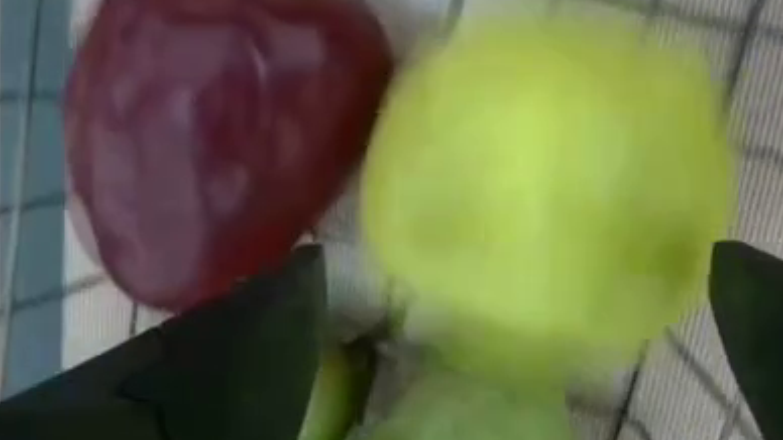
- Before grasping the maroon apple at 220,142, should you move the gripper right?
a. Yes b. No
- b
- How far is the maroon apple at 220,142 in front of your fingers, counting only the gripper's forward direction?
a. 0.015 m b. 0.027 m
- b
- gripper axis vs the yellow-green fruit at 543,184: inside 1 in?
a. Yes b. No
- a
